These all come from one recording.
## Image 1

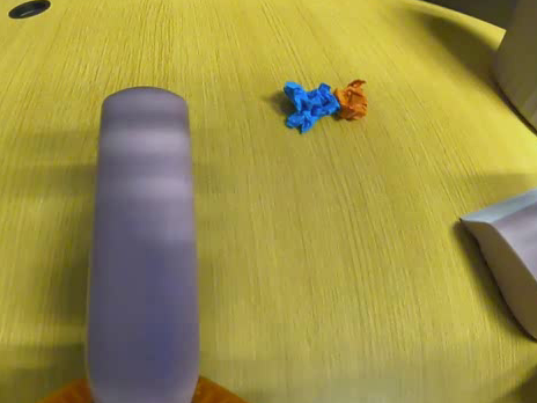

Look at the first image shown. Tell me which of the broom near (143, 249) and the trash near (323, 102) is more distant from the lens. trash
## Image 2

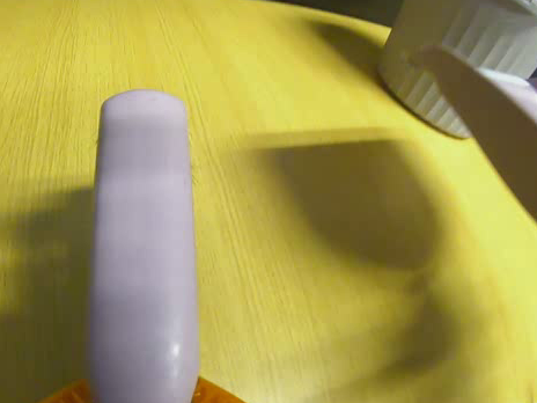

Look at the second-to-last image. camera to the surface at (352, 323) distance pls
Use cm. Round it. 21
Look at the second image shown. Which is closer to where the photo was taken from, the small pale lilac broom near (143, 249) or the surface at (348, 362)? small pale lilac broom near (143, 249)
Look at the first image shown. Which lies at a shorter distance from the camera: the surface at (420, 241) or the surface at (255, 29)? surface at (420, 241)
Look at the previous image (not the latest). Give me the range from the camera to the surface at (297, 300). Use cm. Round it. 21
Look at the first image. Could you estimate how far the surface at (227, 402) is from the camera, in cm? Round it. 11
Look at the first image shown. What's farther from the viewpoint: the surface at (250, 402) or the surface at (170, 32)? surface at (170, 32)
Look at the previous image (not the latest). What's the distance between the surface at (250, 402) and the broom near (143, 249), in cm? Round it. 12
